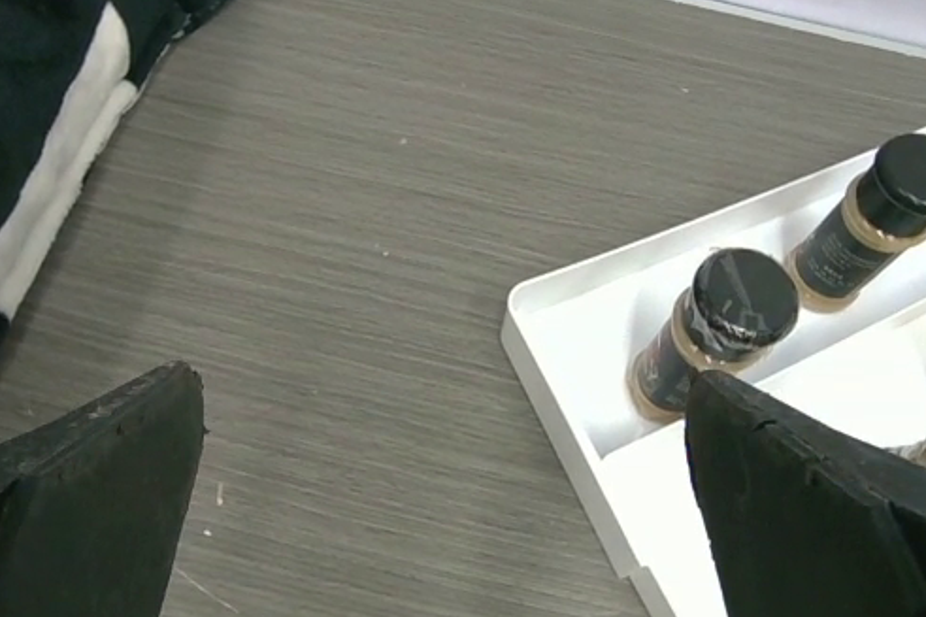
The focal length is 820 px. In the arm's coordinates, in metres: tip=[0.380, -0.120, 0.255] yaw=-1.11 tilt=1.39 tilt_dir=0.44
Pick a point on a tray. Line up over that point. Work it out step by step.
Tray: at (587, 312)
Spot straight below the gripper: (402, 595)
Gap right in the picture ≈ 0.091 m
Gap up in the picture ≈ 0.136 m
Picture right, in the arm's axes = (cos(yaw), sin(yaw)) = (cos(-1.11), sin(-1.11)) = (0.445, -0.896)
Picture up, in the arm's axes = (-sin(yaw), cos(yaw)) = (0.896, 0.445)
Move = gap right × picture right + gap up × picture up = 0.091 × (0.445, -0.896) + 0.136 × (0.896, 0.445) = (0.162, -0.021) m
Goal = tip + move = (0.380, -0.120) + (0.162, -0.021) = (0.542, -0.141) m
Distance to move = √(0.162² + (-0.021)²) = 0.163 m
Lined up before moving (within 0.02 m)? 0.163 ≥ 0.02, so no
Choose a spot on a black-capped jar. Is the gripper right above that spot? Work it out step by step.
Black-capped jar: at (736, 308)
Spot straight below the gripper: (402, 595)
Gap right in the picture ≈ 0.119 m
Gap up in the picture ≈ 0.085 m
Picture right, in the arm's axes = (cos(yaw), sin(yaw)) = (cos(-1.11), sin(-1.11)) = (0.445, -0.896)
Picture up, in the arm's axes = (-sin(yaw), cos(yaw)) = (0.896, 0.445)
Move = gap right × picture right + gap up × picture up = 0.119 × (0.445, -0.896) + 0.085 × (0.896, 0.445) = (0.129, -0.069) m
Goal = tip + move = (0.380, -0.120) + (0.129, -0.069) = (0.509, -0.189) m
Distance to move = √(0.129² + (-0.069)²) = 0.146 m
Lined up (within 0.02 m)? 0.146 ≥ 0.02, so no
